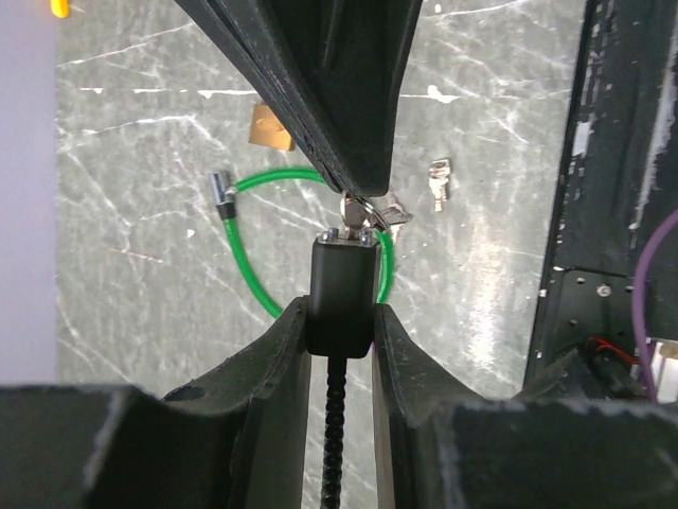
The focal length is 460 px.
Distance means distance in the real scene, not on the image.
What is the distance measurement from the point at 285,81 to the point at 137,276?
62.2 cm

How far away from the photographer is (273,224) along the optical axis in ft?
1.821

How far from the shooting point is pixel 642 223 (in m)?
0.382

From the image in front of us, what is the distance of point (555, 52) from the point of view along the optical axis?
40.4 centimetres

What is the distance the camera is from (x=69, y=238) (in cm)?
72.2

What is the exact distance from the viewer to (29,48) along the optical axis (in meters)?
0.666

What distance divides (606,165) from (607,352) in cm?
16.8

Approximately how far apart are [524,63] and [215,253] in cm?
41.8

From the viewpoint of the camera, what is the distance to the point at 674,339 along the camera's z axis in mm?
379

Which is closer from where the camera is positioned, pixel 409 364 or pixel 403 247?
pixel 409 364

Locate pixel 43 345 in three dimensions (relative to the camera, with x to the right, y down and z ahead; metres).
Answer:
(-0.470, 0.145, 0.752)

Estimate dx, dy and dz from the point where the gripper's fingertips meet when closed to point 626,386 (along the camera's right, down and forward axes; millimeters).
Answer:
(194, 72, 149)

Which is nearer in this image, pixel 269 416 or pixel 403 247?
pixel 269 416

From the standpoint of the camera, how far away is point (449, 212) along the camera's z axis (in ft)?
1.512

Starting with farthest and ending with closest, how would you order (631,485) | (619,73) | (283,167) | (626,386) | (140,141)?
(140,141), (283,167), (619,73), (626,386), (631,485)

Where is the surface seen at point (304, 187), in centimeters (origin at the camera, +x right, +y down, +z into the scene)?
(-3.9, -7.7, 53.1)

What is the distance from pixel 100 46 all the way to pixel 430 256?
1.797 ft

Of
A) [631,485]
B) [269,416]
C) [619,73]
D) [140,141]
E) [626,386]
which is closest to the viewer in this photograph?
[631,485]

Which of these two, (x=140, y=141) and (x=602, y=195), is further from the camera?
(x=140, y=141)

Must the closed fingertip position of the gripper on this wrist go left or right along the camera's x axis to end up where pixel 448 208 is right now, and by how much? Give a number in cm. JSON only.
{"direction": "right", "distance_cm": 10.9}

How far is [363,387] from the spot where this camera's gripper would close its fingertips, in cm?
39.8

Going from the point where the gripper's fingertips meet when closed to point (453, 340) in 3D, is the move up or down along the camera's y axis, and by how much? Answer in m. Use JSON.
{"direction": "down", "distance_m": 0.072}

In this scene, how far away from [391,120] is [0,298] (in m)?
0.758

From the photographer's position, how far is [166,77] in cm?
60.6

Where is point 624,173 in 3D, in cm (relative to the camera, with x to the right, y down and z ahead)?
(25.2, -7.2, 38.7)

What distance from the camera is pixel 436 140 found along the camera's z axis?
459 mm

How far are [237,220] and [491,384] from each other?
352 millimetres
